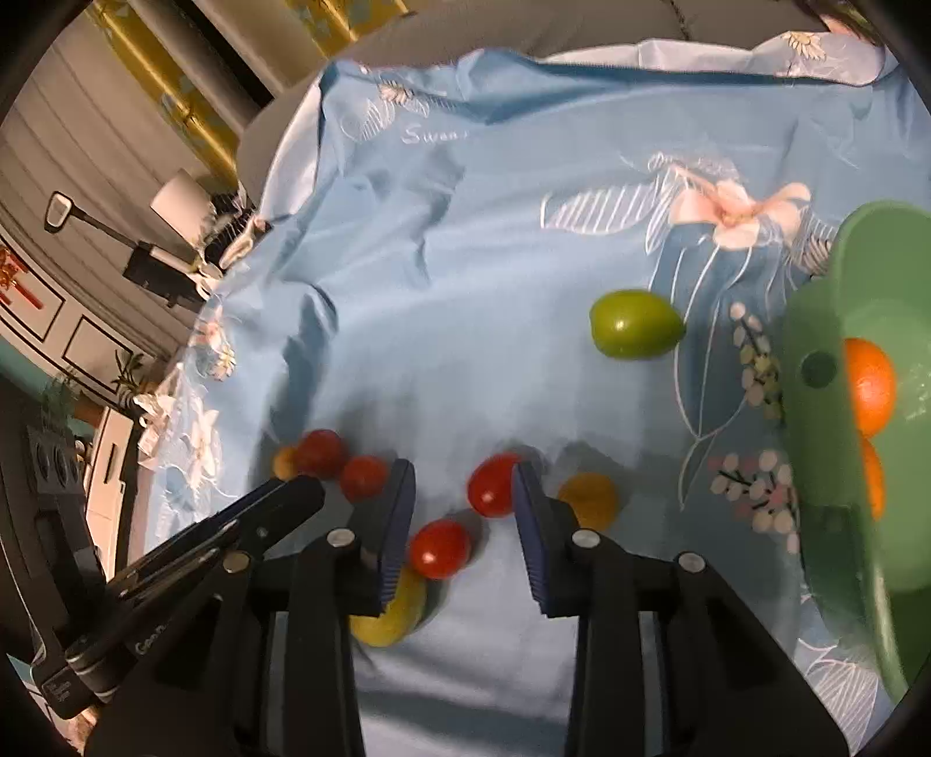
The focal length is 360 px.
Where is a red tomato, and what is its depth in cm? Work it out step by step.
Position in the image: (493, 485)
Opposite edges: (486, 518), (497, 453)
Apparent size = sqrt((497 - 486)^2 + (518 - 453)^2) = 66 px
Actual size ≈ 2.8 cm
Distance from the camera = focal length * actual size / apparent size = 360 * 2.8 / 66 = 15.3 cm
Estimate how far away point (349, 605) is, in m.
0.060
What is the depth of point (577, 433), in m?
0.159
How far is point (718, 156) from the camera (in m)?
0.182
